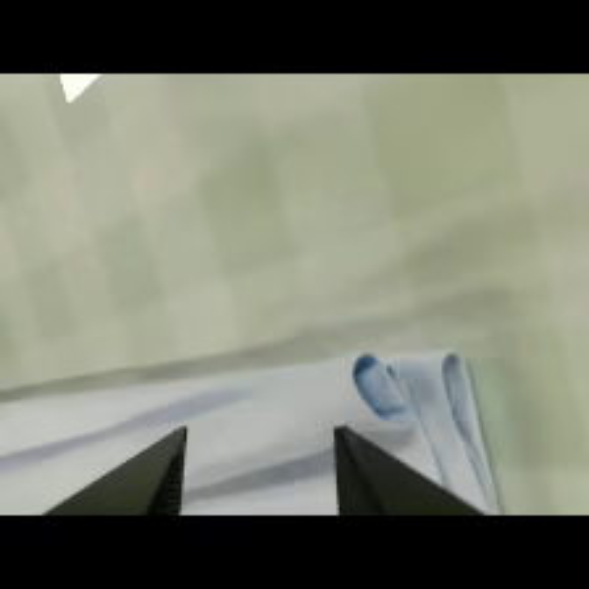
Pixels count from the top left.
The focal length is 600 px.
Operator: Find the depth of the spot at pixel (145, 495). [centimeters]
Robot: 14.2 cm.
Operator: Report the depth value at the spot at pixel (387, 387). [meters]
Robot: 0.205 m.
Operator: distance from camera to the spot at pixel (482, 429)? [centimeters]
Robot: 18.9 cm.
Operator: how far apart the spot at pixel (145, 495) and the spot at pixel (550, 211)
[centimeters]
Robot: 12.6 cm.
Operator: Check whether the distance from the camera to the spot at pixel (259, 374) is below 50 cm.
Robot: Yep.
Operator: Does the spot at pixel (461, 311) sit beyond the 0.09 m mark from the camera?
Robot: Yep.
